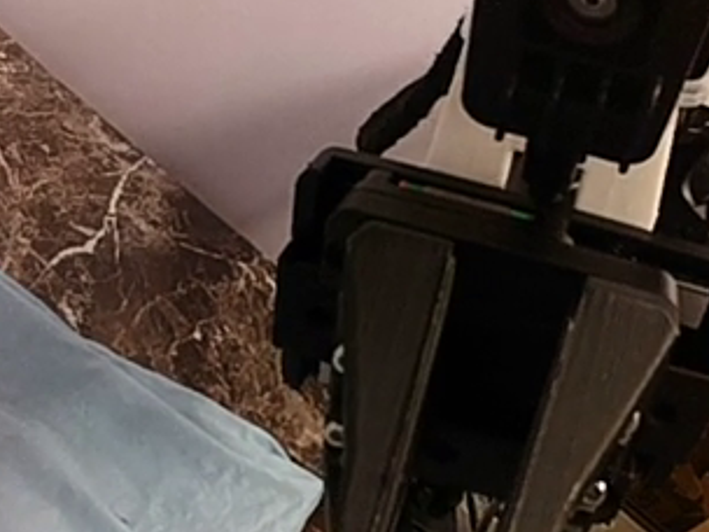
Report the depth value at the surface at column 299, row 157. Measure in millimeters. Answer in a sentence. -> The camera sees the surface at column 299, row 157 at a depth of 667 millimeters.
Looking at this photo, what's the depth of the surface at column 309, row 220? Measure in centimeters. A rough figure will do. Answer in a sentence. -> The camera is separated from the surface at column 309, row 220 by 18 centimeters.
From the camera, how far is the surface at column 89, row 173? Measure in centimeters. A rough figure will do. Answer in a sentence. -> The surface at column 89, row 173 lies at roughly 52 centimeters from the camera.
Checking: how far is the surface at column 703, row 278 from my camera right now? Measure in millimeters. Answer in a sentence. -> From where the picture was taken, the surface at column 703, row 278 is about 163 millimeters away.
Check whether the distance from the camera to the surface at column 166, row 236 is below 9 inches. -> no
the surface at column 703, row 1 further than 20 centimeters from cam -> no
